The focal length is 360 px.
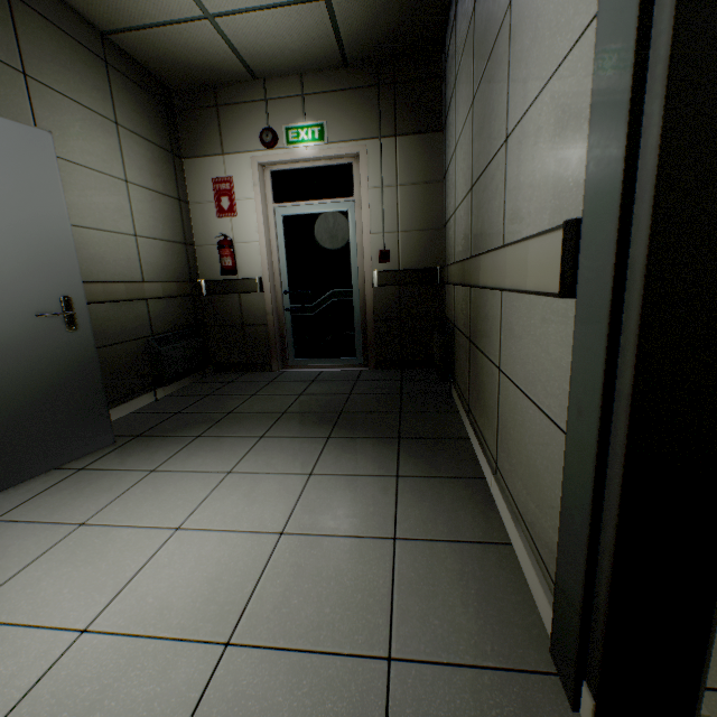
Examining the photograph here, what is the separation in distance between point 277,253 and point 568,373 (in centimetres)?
405

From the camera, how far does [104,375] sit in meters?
3.08

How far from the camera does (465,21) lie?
2359 millimetres

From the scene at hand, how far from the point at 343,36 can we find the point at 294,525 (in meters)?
4.09

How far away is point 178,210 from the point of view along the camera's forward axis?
4.13m

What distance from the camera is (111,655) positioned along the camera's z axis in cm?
109

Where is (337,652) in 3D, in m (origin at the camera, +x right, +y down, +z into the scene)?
(-0.06, 0.88, 1.07)

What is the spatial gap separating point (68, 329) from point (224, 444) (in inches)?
47.9

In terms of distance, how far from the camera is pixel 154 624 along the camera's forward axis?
119 cm

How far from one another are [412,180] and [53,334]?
3541 mm

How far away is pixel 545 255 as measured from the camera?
98 centimetres

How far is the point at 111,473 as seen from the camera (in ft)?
7.25

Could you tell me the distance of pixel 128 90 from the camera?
3412 mm

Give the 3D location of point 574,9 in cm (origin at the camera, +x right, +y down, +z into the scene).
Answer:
(53, -86, 88)

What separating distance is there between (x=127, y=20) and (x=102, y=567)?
4.05m

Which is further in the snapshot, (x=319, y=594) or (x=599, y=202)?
(x=319, y=594)

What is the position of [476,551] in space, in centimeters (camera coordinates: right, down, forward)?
(47, 77, 143)

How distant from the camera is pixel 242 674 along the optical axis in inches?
40.1

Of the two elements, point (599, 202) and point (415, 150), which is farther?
point (415, 150)

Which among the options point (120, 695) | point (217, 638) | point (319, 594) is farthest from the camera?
point (319, 594)

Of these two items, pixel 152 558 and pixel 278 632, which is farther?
pixel 152 558

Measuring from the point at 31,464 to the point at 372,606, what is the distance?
7.21ft

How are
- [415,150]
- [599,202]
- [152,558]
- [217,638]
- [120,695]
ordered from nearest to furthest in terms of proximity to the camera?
1. [599,202]
2. [120,695]
3. [217,638]
4. [152,558]
5. [415,150]
